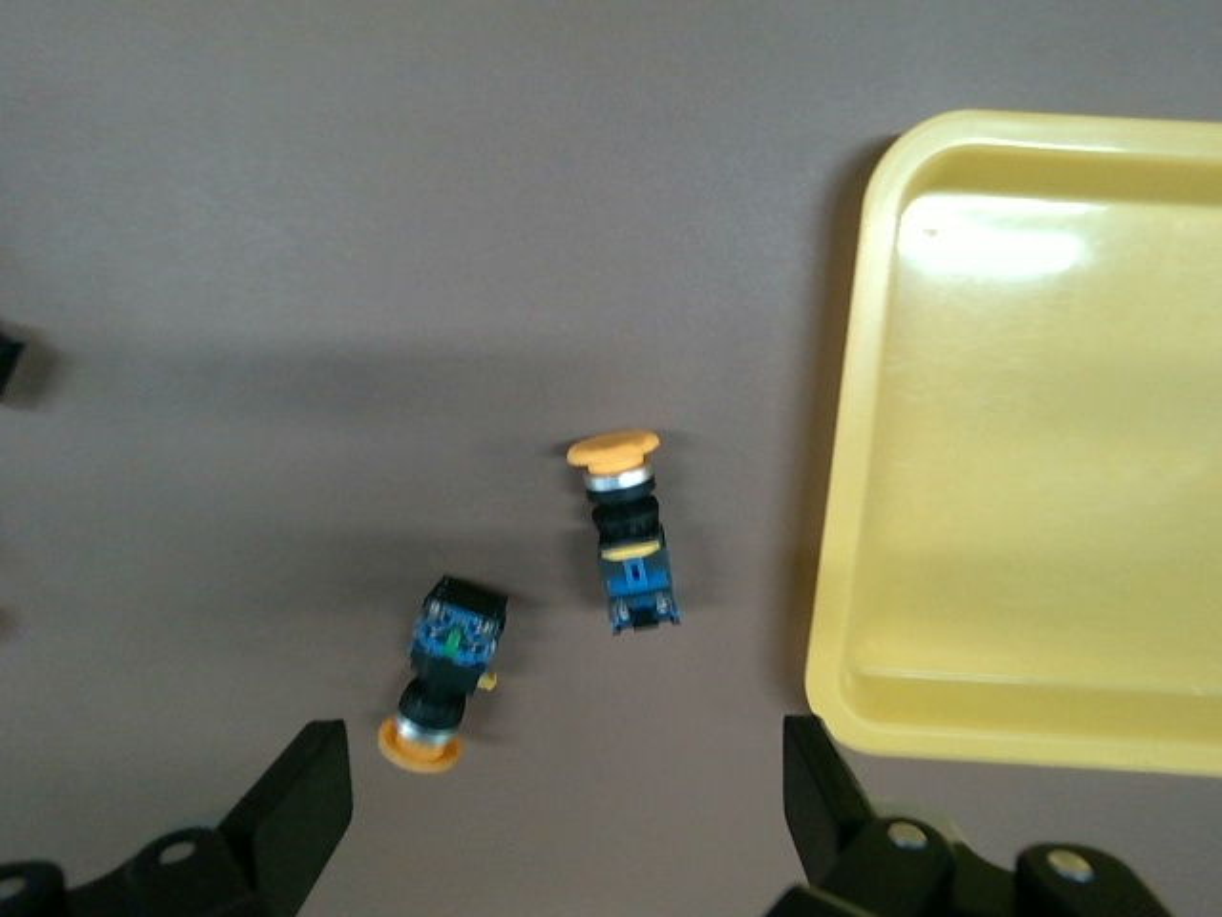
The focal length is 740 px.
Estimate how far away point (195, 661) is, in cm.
35.1
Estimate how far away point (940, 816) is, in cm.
35.9
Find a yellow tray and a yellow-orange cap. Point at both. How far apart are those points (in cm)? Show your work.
Yellow tray: pixel (1020, 593), depth ≈ 33.5 cm
Yellow-orange cap: pixel (613, 453), depth ≈ 29.5 cm
Difference across the image ≈ 19.6 cm
Depth difference = 33.5 − 29.5 = 4.0 cm
Total distance = √(difference across the image² + depth difference²) = √(19.6² + 4.0²) = 20.0 cm
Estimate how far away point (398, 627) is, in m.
0.346
